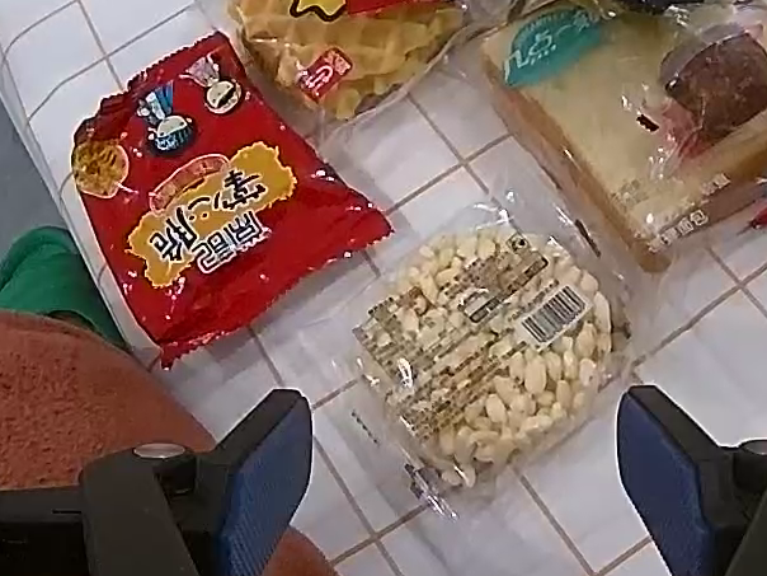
Prompt: Should a planner that only sees the right half of the picture be able to grasp the red noodle snack packet at (213, 209)? Answer in JSON.
Response: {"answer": "no"}

Prompt: If the image were rotated by four quarter turns, would the red noodle snack packet at (213, 209) sit on the right or left? Answer in JSON.
Response: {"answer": "left"}

